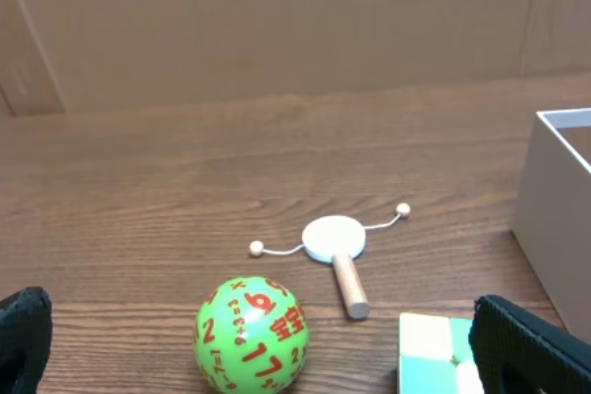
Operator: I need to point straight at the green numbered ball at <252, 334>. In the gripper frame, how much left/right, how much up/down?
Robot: It's 0.6 centimetres left and 10.3 centimetres down in the gripper's frame.
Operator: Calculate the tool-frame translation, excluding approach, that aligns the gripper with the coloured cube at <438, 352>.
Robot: To line the gripper up with the coloured cube at <438, 352> in its own frame, it should move 8.4 centimetres right and 10.2 centimetres down.
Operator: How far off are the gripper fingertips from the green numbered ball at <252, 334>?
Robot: Looks like 13.3 centimetres.
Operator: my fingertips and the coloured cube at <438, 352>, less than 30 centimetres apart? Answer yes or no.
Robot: Yes
